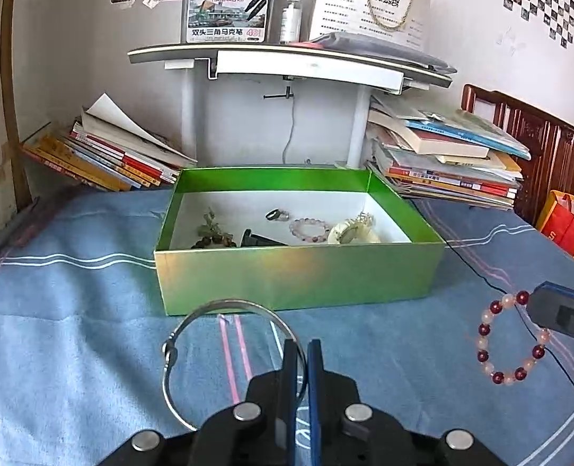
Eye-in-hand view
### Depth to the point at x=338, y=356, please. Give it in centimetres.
The depth is 26.3 cm.

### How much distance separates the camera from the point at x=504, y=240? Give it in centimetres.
The point at x=504, y=240 sits about 47.3 cm away.

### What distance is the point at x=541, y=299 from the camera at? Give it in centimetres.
12.4 cm or so.

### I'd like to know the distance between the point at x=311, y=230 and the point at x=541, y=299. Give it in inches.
I get 13.2 in.

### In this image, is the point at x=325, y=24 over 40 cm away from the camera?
Yes

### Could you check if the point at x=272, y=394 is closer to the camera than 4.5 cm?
No

